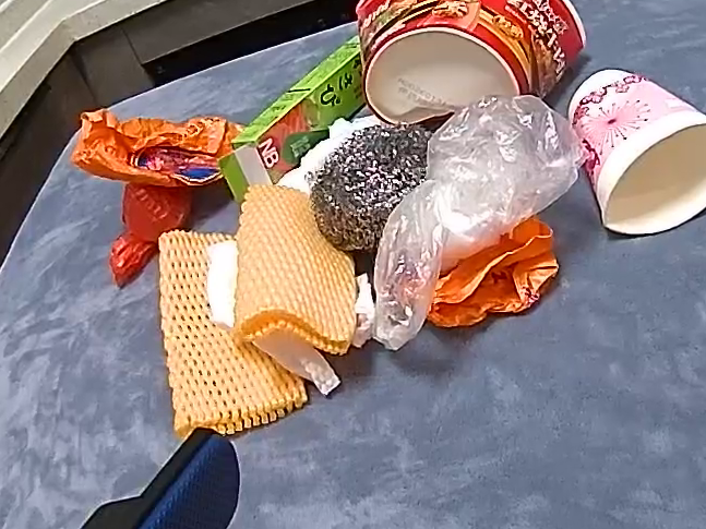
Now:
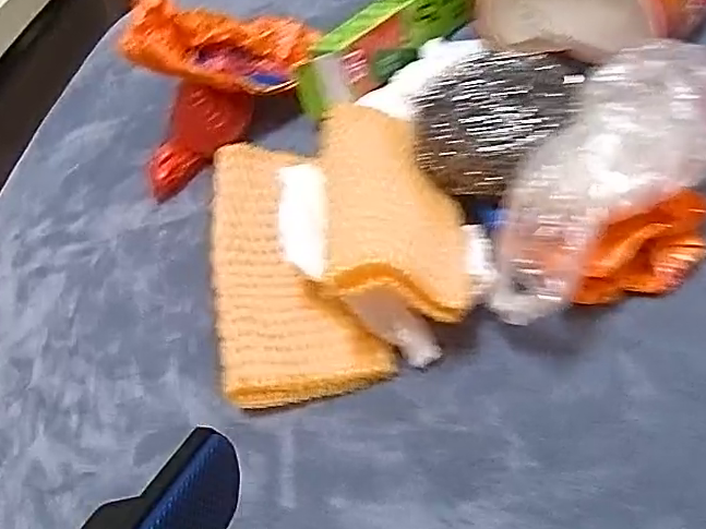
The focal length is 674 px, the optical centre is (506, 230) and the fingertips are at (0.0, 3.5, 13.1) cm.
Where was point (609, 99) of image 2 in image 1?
[452, 154]
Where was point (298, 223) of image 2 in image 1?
[220, 289]
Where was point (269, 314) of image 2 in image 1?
[209, 366]
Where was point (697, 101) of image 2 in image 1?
[524, 144]
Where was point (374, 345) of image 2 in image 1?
[290, 380]
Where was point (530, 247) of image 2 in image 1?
[391, 284]
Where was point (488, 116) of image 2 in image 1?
[365, 182]
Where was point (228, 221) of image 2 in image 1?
[172, 296]
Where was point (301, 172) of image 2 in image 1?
[223, 248]
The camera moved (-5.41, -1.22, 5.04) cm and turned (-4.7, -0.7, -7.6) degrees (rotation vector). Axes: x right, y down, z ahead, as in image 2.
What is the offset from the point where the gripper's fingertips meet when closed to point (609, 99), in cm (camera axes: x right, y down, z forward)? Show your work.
In image 1: (452, 154)
Lens distortion: small
With the camera's turn undone = (452, 154) rotated by (4.7, 0.7, 7.6) degrees = (474, 92)
Parallax in x = 474 - 609 = -135 px
Pixels from centre = 474 - 506 = -32 px
Depth = (focal length × move right - pixels from centre × move ahead) / parallax = (674 × (-5.41) - (-32) × 5.04) / (-135) = (-3646.34 - (-161.28)) / (-135) = -3485.06 / (-135) = 25.8 cm
Right of the camera = (x - centre x) × depth / focal length = (609 - 506) × 25.8 / 674 = 3.9 cm
Down from the camera = (y - centre y) × depth / focal length = (99 - 230) × 25.8 / 674 = -5.0 cm
Offset = (right, down, depth) - fingertips = (3.9, -5.0, 25.8) - (0.0, 3.5, 13.1) = (3.9, -8.5, 12.7) cm
Would closing now pinch that exact spot? no
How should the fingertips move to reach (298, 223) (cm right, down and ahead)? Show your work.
In image 1: (220, 289)
Lens distortion: too large to triangulate
Depth by eye ≈ 26.8 cm
Right of the camera ≈ -8.6 cm
Down from the camera ≈ -0.3 cm
Offset = (right, down, depth) - fingertips = (-8.6, -0.3, 26.8) - (0.0, 3.5, 13.1) = (-8.6, -3.8, 13.7) cm
Would closing now pinch that exact spot? no
